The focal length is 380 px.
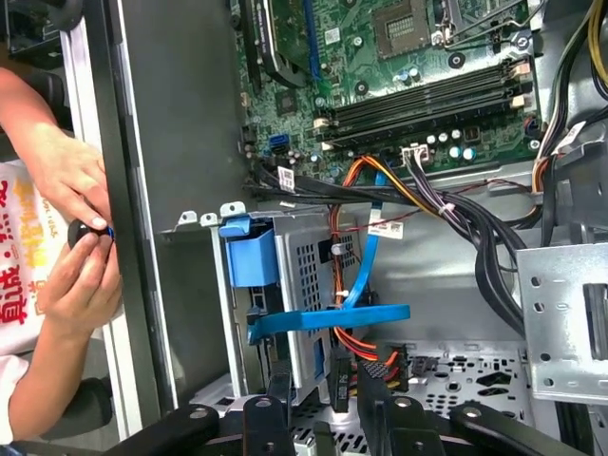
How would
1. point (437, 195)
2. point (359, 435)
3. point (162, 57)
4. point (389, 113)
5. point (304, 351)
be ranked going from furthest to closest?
point (389, 113) → point (162, 57) → point (437, 195) → point (304, 351) → point (359, 435)

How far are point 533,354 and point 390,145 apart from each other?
0.195 m

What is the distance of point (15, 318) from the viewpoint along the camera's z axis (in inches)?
24.94

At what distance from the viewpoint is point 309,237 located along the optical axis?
24.5 centimetres

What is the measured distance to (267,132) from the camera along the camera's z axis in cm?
35.6

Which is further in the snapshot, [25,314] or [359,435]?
[25,314]

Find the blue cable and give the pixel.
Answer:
[366, 257]

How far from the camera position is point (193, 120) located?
0.294 metres

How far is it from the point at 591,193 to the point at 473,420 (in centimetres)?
12.2

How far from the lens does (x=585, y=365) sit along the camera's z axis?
0.140 metres

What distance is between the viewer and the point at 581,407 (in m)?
0.159

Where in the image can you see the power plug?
(403, 369)

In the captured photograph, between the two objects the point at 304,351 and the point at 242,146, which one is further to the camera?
the point at 242,146

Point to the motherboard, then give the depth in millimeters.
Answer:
(408, 85), 298 millimeters

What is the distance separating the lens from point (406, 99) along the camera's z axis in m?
0.293

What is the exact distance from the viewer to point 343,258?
284 mm

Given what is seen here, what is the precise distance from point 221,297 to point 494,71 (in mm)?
242

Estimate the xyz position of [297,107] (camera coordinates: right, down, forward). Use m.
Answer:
(-0.004, -0.113, 0.342)

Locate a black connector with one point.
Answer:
[339,373]

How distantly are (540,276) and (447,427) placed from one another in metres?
0.073

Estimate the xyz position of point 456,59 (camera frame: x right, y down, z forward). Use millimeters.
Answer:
(116, -130, 280)
